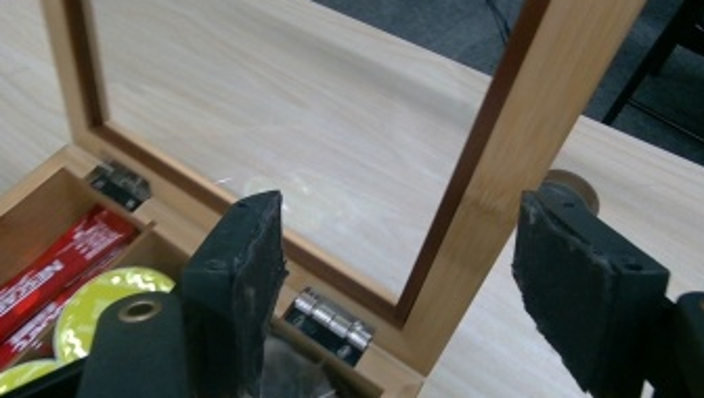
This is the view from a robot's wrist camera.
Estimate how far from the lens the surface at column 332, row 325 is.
202 mm
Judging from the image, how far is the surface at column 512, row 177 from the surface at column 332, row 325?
111 mm
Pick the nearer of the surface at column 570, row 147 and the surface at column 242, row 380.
The surface at column 242, row 380
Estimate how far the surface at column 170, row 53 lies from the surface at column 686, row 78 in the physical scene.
1482 mm
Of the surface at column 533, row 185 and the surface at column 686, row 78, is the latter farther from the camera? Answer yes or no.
Yes
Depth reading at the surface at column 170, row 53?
197 mm
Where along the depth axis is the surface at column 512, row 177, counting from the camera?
128 mm
